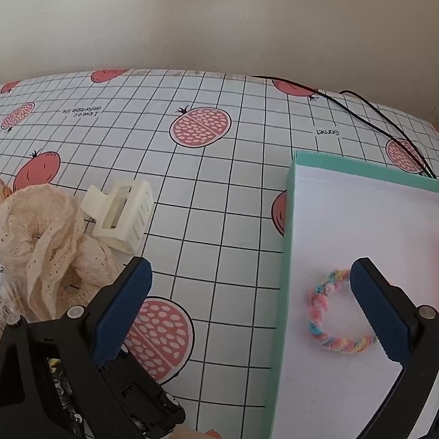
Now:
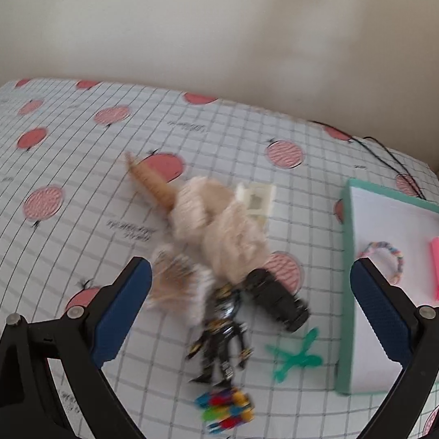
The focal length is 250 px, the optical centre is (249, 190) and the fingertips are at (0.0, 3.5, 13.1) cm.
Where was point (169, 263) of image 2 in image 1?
[3, 313]
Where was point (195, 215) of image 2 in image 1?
[13, 246]
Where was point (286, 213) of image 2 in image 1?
[181, 224]
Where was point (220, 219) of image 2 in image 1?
[32, 254]
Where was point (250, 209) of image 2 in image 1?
[103, 227]
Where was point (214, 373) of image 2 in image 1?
out of view
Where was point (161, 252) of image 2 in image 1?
out of view
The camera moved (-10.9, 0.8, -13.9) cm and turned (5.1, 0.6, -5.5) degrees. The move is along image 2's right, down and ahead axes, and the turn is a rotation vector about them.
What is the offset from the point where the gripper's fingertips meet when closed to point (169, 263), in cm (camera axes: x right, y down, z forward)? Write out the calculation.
Same point in image 1: (3, 313)
Lens distortion: too large to triangulate
Estimated depth ≈ 22.3 cm
Right of the camera ≈ -7.6 cm
Down from the camera ≈ 6.9 cm
From the fingertips = (right, down, depth) - fingertips = (-7.6, 6.9, 22.3) - (0.0, 3.5, 13.1) = (-7.6, 3.4, 9.2) cm
Would the fingertips close on that exact spot? no
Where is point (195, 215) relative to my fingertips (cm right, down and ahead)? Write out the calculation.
Same point in image 1: (13, 246)
Lens distortion: too large to triangulate
Estimated depth ≈ 24.0 cm
Right of the camera = (x - centre x) * depth / focal length = (195 - 249) * 24.0 / 250 = -5.2 cm
Down from the camera = (y - centre y) * depth / focal length = (215 - 190) * 24.0 / 250 = 2.4 cm
From the fingertips = (right, down, depth) - fingertips = (-5.2, 2.4, 24.0) - (0.0, 3.5, 13.1) = (-5.2, -1.1, 10.9) cm
Would the fingertips close on that exact spot? no
